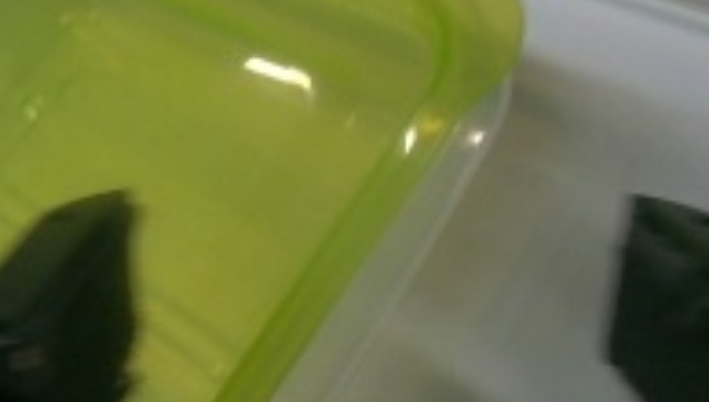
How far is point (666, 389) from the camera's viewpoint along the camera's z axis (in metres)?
0.09

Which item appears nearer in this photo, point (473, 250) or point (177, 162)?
point (473, 250)

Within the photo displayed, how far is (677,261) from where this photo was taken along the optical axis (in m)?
0.09

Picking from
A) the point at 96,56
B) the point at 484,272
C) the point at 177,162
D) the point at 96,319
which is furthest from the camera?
the point at 96,56

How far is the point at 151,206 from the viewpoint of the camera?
0.612ft

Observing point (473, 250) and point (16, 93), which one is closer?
point (473, 250)

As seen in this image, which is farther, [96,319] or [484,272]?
[484,272]

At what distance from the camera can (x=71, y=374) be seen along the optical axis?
75 millimetres

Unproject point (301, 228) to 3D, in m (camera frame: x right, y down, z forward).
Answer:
(-0.012, 0.006, 0.174)

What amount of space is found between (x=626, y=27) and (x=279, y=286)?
9.4cm

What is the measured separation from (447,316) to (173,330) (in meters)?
0.06

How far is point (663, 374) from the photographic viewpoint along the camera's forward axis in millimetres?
91

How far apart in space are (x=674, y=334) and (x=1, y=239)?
162 millimetres

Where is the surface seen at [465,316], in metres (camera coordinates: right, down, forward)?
(0.022, 0.023, 0.158)

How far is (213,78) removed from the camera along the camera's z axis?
198mm

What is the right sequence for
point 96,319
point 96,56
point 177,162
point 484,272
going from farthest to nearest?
point 96,56 → point 177,162 → point 484,272 → point 96,319

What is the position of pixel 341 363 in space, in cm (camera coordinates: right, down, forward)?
(-0.3, 3.2, 15.8)

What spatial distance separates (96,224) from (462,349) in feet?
0.28

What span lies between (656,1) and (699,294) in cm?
11.0

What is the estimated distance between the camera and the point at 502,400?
0.489 feet

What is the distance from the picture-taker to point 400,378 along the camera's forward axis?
15.5cm

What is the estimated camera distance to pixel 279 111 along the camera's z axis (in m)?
0.19
